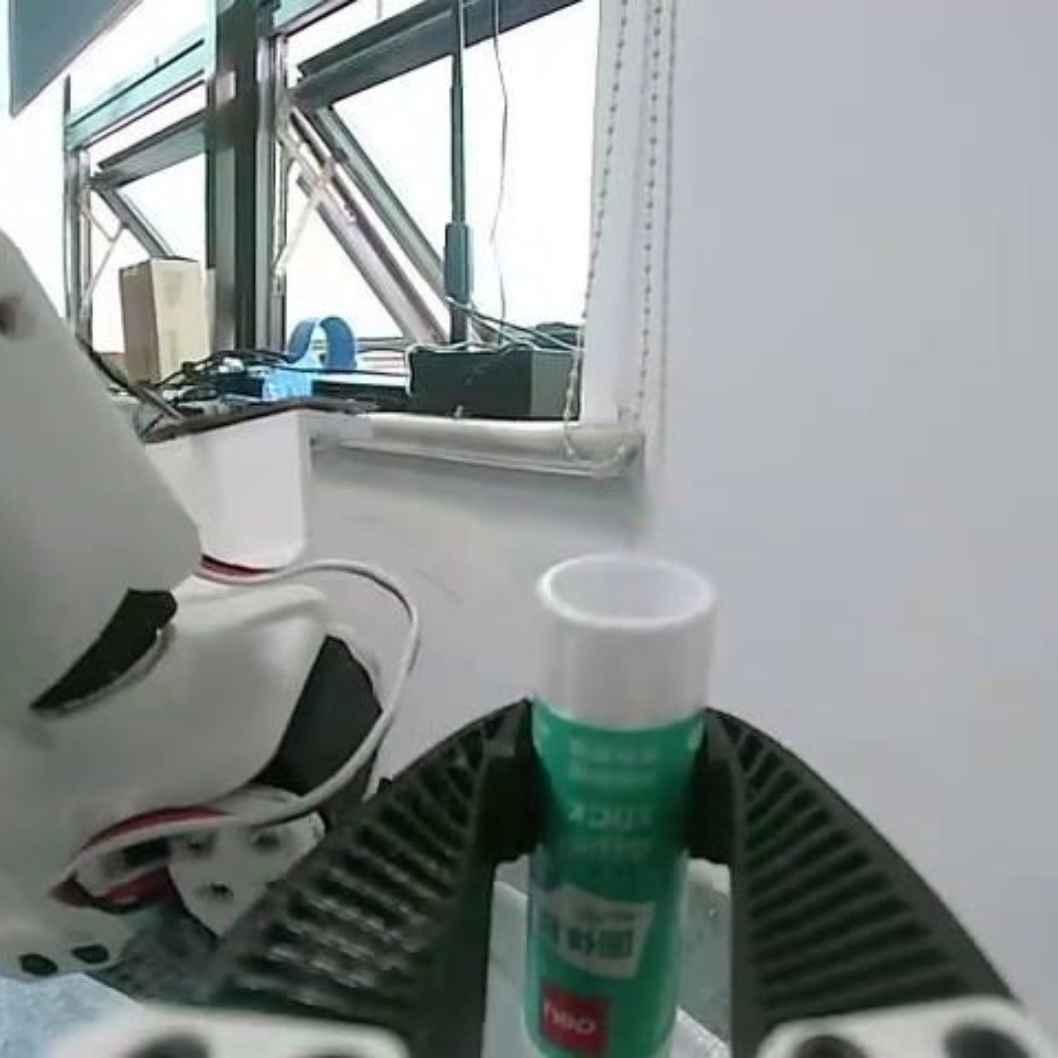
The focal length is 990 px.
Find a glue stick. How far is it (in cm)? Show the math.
Pixel: (616, 796)
Edges: (545, 803), (689, 809)
Size in pixels = sqrt((689 - 545)**2 + (809 - 803)**2) = 144 px
Real size ~ 1.7 cm
Distance = focal length * real size / size in pixels = 990 * 1.7 / 144 = 11.7 cm
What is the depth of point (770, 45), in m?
0.510
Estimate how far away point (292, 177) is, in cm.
128.2
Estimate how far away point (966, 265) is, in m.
0.438
